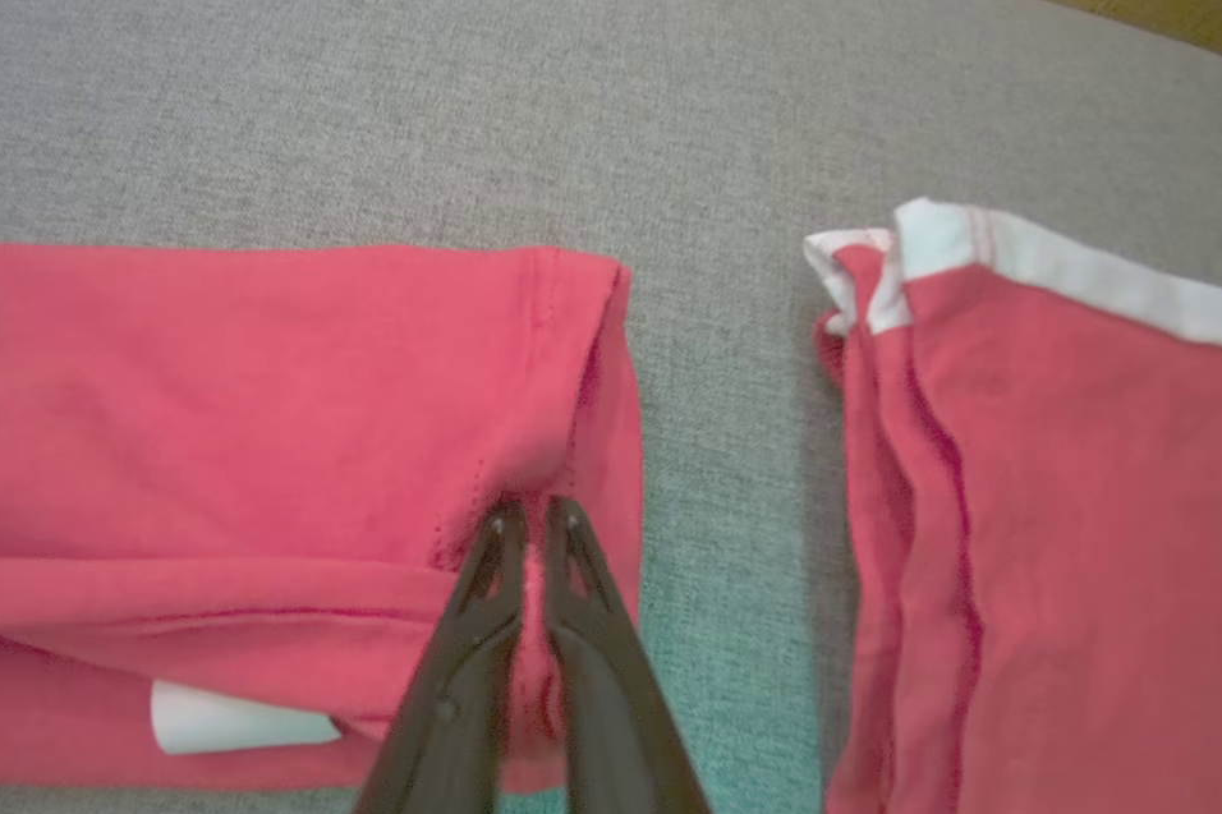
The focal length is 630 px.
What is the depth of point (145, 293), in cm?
12.8
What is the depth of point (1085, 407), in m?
0.11
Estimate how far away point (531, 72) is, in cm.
16.9
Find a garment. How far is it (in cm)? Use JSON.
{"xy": [1096, 401], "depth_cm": 10.9}
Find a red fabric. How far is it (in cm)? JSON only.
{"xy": [101, 468], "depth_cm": 11.1}
